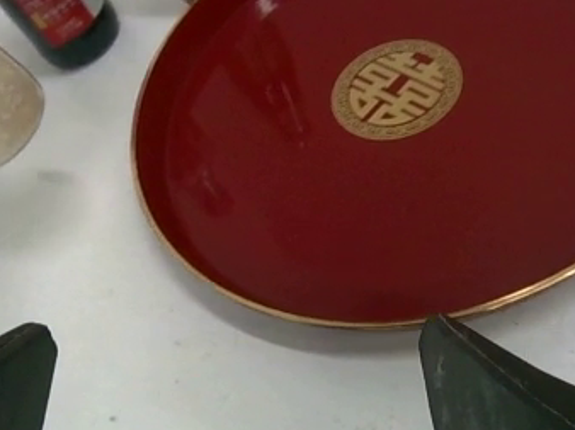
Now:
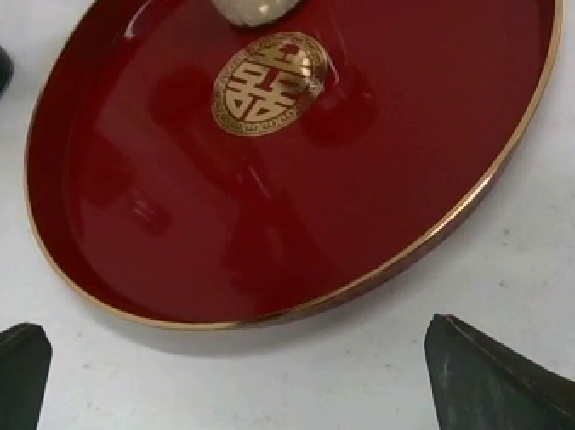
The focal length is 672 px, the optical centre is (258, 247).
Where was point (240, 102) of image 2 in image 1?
[364, 103]
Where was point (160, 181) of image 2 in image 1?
[274, 169]
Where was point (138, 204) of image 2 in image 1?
[248, 189]
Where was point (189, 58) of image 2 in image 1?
[314, 50]
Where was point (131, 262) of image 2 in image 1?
[236, 246]
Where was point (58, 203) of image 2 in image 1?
[162, 172]
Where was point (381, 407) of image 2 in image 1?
out of view
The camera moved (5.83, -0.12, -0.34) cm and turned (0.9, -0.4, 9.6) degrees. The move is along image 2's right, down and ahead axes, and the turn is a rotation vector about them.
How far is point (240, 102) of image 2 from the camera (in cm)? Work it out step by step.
In image 1: (364, 103)
Lens distortion: small
Without the rotation = (364, 103) rotated by (-0.9, 0.4, -9.6) degrees = (344, 98)
Parallax in x = 344 - 240 = 104 px
Pixels from centre = 344 - 258 = 86 px
Depth = (focal length * move right - pixels from centre * move ahead) / parallax = (672 * 5.83 - 86 * (-0.34)) / 104 = (3917.76 - (-29.24)) / 104 = 3947 / 104 = 38.0 cm
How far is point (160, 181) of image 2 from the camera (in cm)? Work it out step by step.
In image 1: (274, 169)
Lens distortion: small
Without the rotation = (274, 169) rotated by (-0.9, 0.4, -9.6) degrees = (266, 178)
Parallax in x = 266 - 160 = 106 px
Pixels from centre = 266 - 258 = 8 px
Depth = (focal length * move right - pixels from centre * move ahead) / parallax = (672 * 5.83 - 8 * (-0.34)) / 106 = (3917.76 - (-2.72)) / 106 = 3920.48 / 106 = 37.0 cm
